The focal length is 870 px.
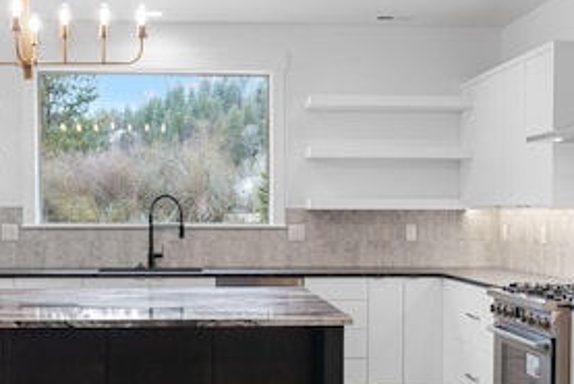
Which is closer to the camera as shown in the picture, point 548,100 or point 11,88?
point 548,100

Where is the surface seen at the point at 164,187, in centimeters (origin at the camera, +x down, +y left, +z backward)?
(-3, 90, -632)

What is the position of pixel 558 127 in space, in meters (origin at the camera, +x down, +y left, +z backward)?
(-0.35, -1.48, -4.85)

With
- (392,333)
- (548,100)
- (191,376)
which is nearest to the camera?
(191,376)

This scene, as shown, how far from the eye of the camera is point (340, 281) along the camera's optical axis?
5.78 metres

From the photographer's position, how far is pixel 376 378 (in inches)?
230

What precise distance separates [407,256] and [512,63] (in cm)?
171

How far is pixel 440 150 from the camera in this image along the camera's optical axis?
6307 millimetres

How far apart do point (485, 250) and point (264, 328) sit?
3347mm

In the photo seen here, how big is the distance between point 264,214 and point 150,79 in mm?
1288

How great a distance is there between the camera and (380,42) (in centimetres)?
649

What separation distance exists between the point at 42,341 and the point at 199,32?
133 inches

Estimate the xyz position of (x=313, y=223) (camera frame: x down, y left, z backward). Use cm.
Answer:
(23, -20, -642)

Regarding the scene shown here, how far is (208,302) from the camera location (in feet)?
12.0

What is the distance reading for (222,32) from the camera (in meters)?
6.34

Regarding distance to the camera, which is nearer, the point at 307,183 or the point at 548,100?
the point at 548,100

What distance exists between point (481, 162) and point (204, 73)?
2072 millimetres

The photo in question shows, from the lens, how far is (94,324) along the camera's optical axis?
3053mm

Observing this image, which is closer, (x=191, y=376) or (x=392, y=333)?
(x=191, y=376)

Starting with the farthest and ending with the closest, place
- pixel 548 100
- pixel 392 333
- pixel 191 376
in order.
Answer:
pixel 392 333
pixel 548 100
pixel 191 376

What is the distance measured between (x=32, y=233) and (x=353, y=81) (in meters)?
2.59

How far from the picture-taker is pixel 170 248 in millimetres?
6258

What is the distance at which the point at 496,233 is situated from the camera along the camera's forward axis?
645 cm
